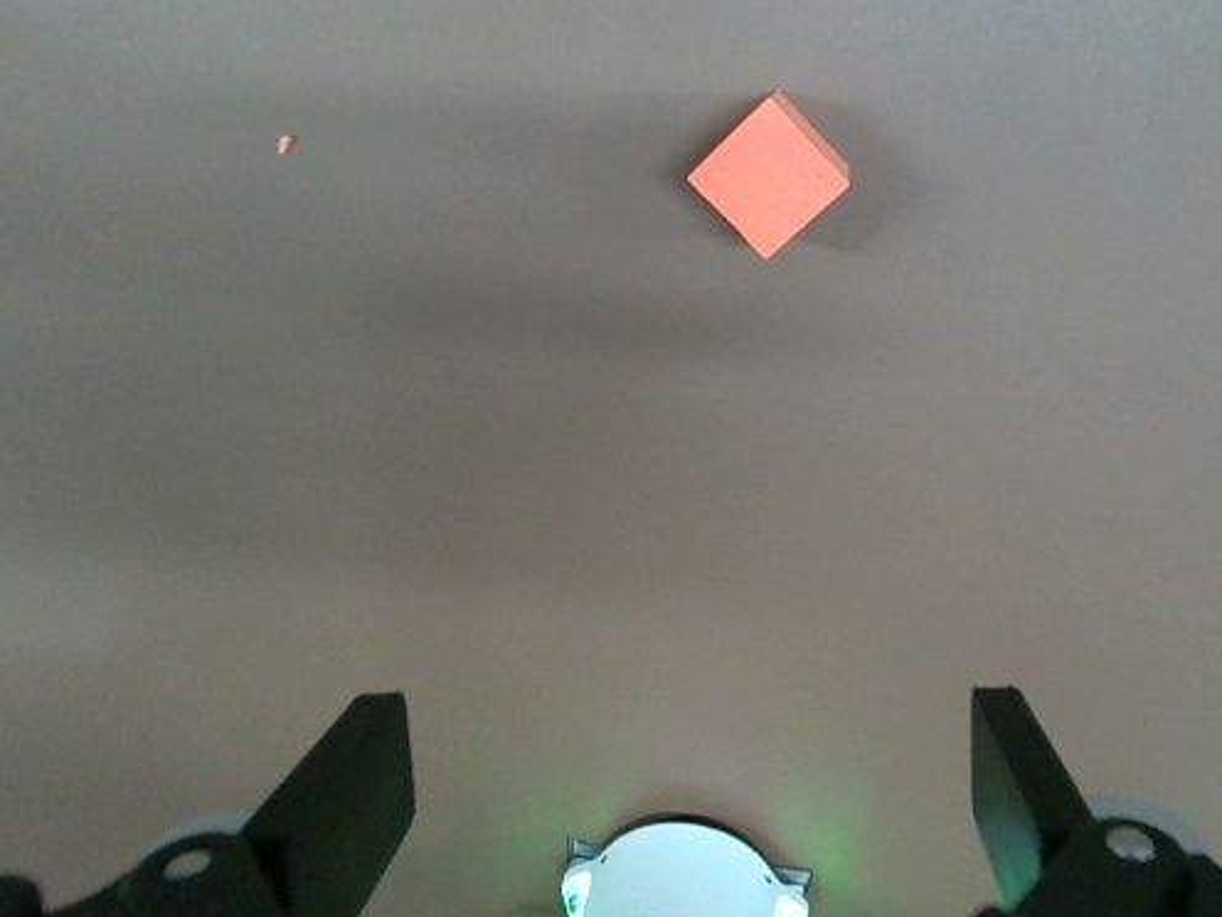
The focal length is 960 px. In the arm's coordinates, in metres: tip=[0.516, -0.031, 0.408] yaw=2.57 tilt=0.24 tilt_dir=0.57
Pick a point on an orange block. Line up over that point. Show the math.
Orange block: at (774, 173)
Where the gripper would land: (801, 223)
Error right in the image: about -0.011 m
Error up in the image: about 0.038 m
Image right, in the arm's axes = (cos(yaw), sin(yaw)) = (cos(2.57), sin(2.57)) = (-0.841, 0.541)
Image up, in the arm's axes = (-sin(yaw), cos(yaw)) = (-0.541, -0.841)
Move = error right * image right + error up * image up = -0.011 * (-0.841, 0.541) + 0.038 * (-0.541, -0.841) = (-0.011, -0.038) m
Target = tip + move = (0.516, -0.031) + (-0.011, -0.038) = (0.505, -0.069) m
Length of the move = sqrt((-0.011)^2 + (-0.038)^2) = 0.040 m
Lined up already (within 0.02 m)? 0.040 >= 0.02, so no
